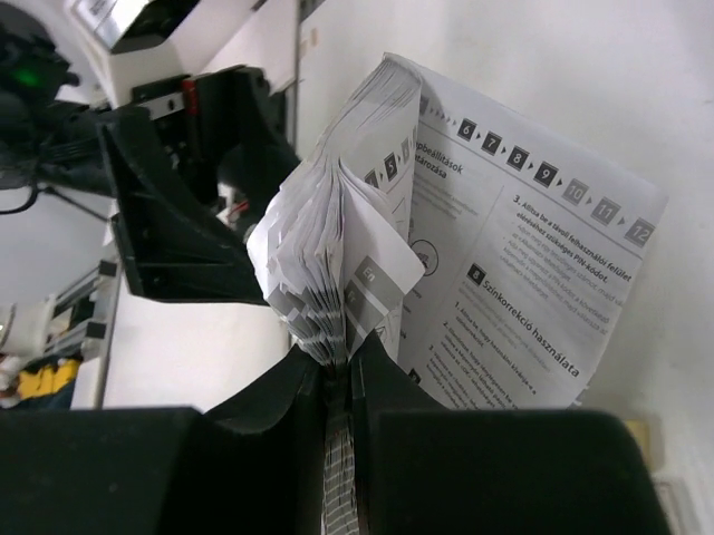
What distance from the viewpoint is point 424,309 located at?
171 millimetres

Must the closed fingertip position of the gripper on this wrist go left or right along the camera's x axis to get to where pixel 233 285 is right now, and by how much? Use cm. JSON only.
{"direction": "left", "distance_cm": 6.3}

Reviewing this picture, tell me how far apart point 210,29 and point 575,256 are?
70.8cm

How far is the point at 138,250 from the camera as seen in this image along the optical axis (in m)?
0.226

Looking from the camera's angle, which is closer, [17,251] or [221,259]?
[221,259]

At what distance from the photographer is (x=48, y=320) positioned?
106.6 centimetres

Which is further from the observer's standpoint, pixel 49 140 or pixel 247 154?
pixel 247 154

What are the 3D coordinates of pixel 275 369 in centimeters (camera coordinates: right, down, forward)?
(-1.9, 2.2, 9.9)

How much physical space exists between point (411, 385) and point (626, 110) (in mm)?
235

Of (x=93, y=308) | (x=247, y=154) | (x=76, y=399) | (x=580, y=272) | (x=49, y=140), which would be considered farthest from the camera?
(x=93, y=308)

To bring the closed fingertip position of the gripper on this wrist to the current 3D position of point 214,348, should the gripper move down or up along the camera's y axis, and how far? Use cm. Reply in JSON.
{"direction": "down", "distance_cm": 6.6}

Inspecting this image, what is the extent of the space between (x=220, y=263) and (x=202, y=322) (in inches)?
12.29

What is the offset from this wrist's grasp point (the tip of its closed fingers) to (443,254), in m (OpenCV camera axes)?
(0.038, -0.025, 0.021)

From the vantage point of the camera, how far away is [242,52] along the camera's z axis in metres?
0.639

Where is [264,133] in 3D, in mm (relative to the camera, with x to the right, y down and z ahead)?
(-64, -93, 297)

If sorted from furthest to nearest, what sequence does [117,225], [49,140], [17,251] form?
[17,251] → [49,140] → [117,225]

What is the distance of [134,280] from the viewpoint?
234mm

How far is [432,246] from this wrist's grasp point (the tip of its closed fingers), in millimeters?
49

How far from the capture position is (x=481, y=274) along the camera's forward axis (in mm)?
168

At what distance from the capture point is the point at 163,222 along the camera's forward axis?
0.224 meters

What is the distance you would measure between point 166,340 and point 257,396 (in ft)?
1.795

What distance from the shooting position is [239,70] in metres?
0.282

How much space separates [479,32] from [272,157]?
0.607 feet

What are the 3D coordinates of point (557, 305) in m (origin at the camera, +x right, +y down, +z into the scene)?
(0.073, 0.013, 0.162)

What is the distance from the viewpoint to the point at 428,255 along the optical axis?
0.171 meters

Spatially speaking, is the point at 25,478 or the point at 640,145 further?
the point at 640,145

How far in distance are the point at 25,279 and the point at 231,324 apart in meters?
1.768
